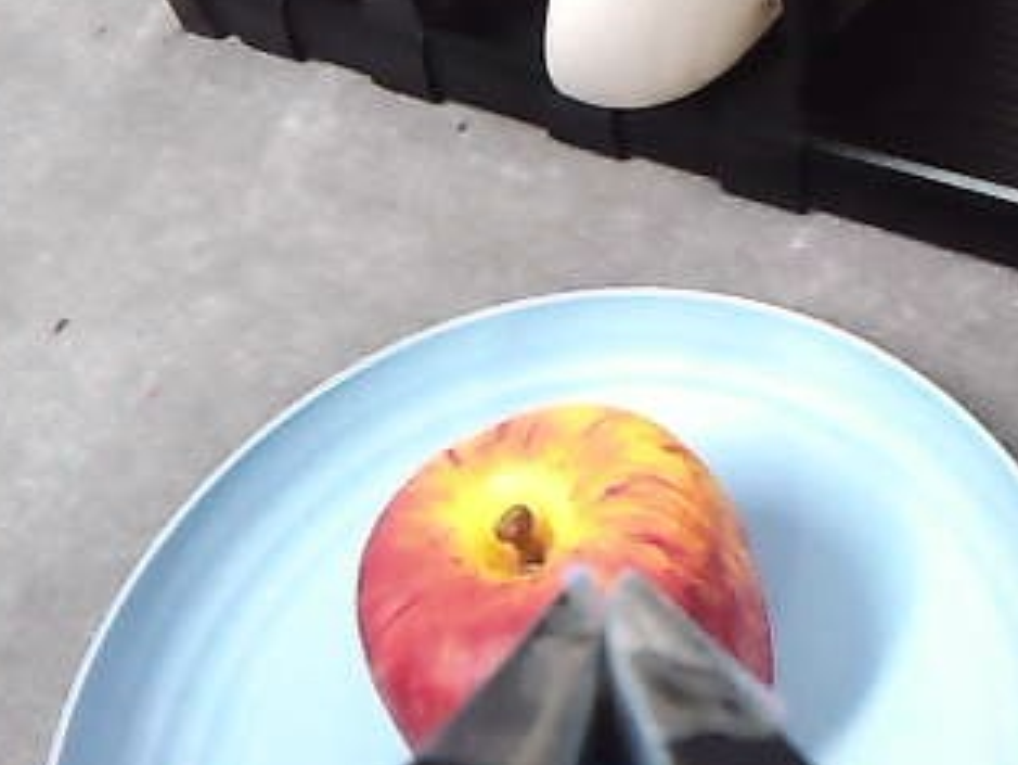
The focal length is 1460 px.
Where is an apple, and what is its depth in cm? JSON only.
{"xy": [561, 489], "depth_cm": 24.7}
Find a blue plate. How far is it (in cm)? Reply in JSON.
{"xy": [944, 668], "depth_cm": 27.9}
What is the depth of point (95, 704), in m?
0.298
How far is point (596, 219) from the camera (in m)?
0.376
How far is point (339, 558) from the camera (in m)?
0.324
